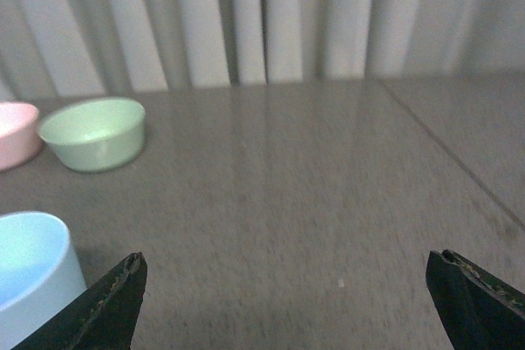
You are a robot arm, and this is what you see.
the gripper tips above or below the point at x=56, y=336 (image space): above
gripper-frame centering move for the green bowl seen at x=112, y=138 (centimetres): left by 15.4, then down by 7.7
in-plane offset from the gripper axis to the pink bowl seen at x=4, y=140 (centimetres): left by 28.3, then down by 8.4
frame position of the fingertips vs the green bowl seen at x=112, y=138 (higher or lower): lower
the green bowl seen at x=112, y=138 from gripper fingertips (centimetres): 32.0
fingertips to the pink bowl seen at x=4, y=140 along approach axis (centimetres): 28.1
